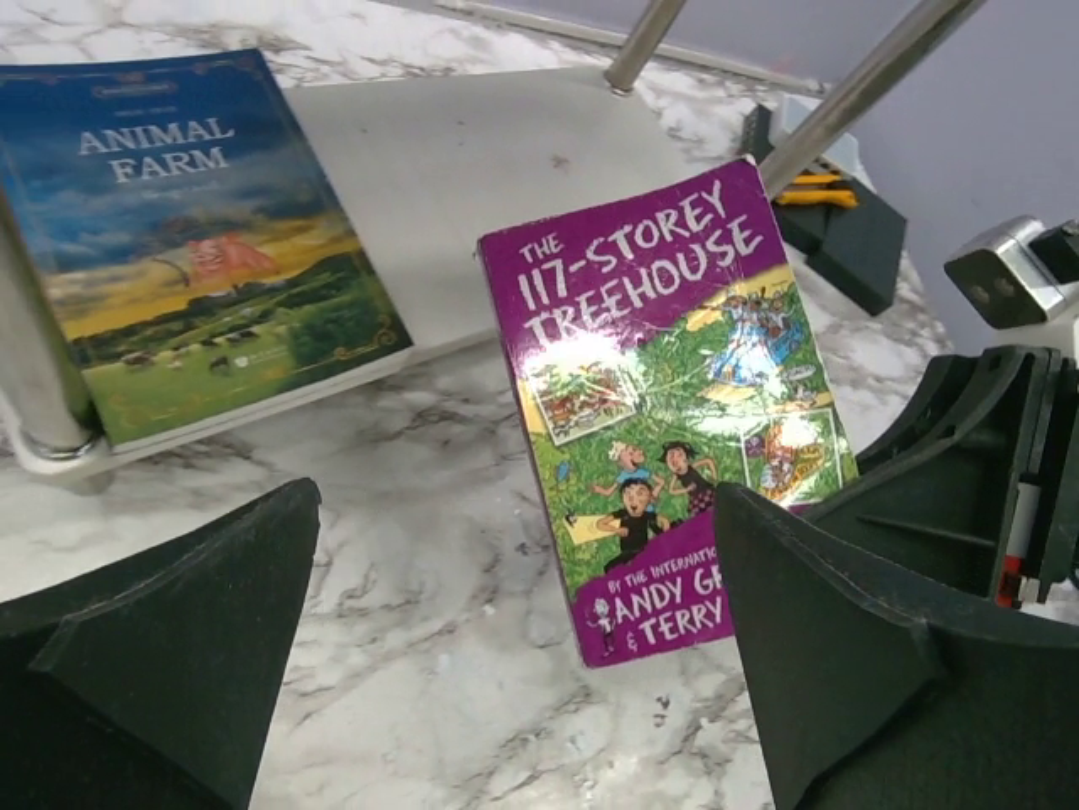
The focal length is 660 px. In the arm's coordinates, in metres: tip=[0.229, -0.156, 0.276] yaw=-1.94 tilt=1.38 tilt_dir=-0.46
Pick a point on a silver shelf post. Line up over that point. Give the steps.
Silver shelf post: at (818, 135)
Going straight down, the gripper lands at: (325, 650)
Gap right in the picture ≈ 0.242 m
Gap up in the picture ≈ 0.320 m
Picture right, in the arm's axes = (cos(yaw), sin(yaw)) = (cos(-1.94), sin(-1.94)) = (-0.361, -0.933)
Picture up, in the arm's axes = (-sin(yaw), cos(yaw)) = (0.933, -0.361)
Move = gap right × picture right + gap up × picture up = 0.242 × (-0.361, -0.933) + 0.320 × (0.933, -0.361) = (0.211, -0.341) m
New position = tip + move = (0.229, -0.156) + (0.211, -0.341) = (0.440, -0.497) m
Length of the move = √(0.211² + (-0.341)²) = 0.401 m
Already lined up (within 0.02 m)? 0.401 ≥ 0.02, so no
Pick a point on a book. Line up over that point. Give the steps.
Book: at (665, 363)
Going straight down, the gripper lands at: (325, 650)
Gap right in the picture ≈ 0.099 m
Gap up in the picture ≈ 0.102 m
Picture right, in the arm's axes = (cos(yaw), sin(yaw)) = (cos(-1.94), sin(-1.94)) = (-0.361, -0.933)
Picture up, in the arm's axes = (-sin(yaw), cos(yaw)) = (0.933, -0.361)
Move = gap right × picture right + gap up × picture up = 0.099 × (-0.361, -0.933) + 0.102 × (0.933, -0.361) = (0.059, -0.129) m
New position = tip + move = (0.229, -0.156) + (0.059, -0.129) = (0.288, -0.285) m
Length of the move = √(0.059² + (-0.129)²) = 0.142 m
Already lined up (within 0.02 m)? 0.142 ≥ 0.02, so no
